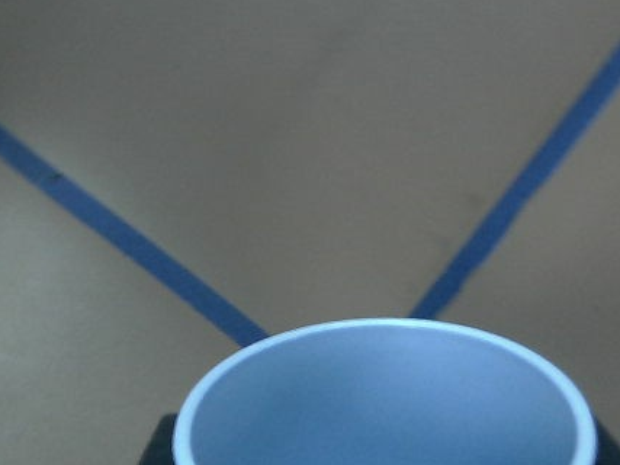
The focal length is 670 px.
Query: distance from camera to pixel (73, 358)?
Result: 25.4 cm.
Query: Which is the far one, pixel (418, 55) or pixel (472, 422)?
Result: Pixel (418, 55).
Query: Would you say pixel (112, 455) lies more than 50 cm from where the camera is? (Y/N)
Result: N.
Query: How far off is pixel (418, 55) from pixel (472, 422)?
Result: 14.5 cm.
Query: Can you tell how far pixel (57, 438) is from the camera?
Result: 25.5 cm.
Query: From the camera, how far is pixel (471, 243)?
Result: 25.1 cm.
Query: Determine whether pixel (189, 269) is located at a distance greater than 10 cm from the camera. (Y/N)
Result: Y.
